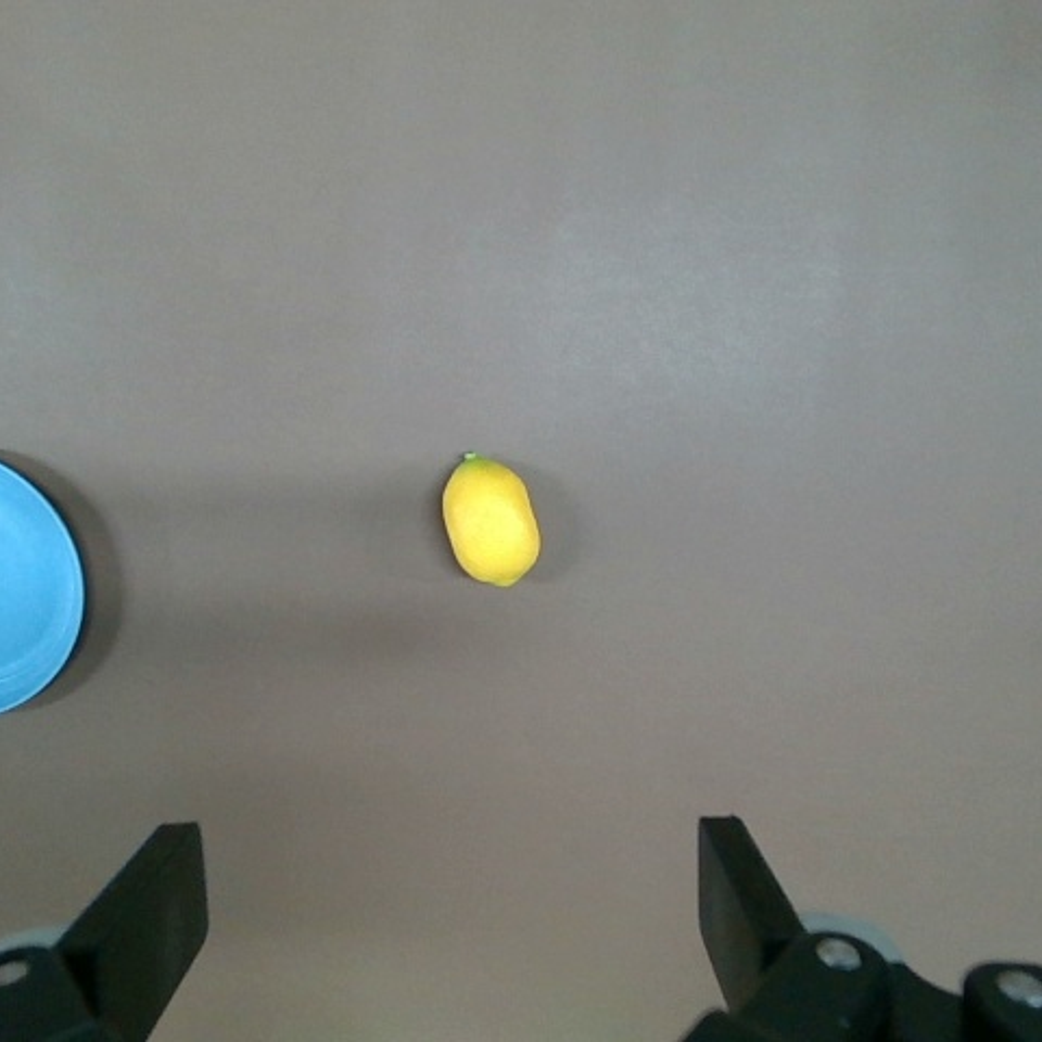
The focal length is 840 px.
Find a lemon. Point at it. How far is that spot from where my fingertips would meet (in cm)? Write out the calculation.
Where the fingertips would meet: at (453, 830), depth ≈ 16.4 cm
Lemon: at (491, 526), depth ≈ 55.0 cm
Forward = object depth - fingertip depth = 55.0 - 16.4 = 38.6 cm
Right of the fingertips ≈ 0.0 cm
Down from the fingertips ≈ -5.8 cm
Straight-line distance = √(forward² + right² + down²) = √(38.6² + 0.0² + (-5.8)²) = 39.0 cm
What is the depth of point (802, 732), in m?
0.628
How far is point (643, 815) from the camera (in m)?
0.640
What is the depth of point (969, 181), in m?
0.563
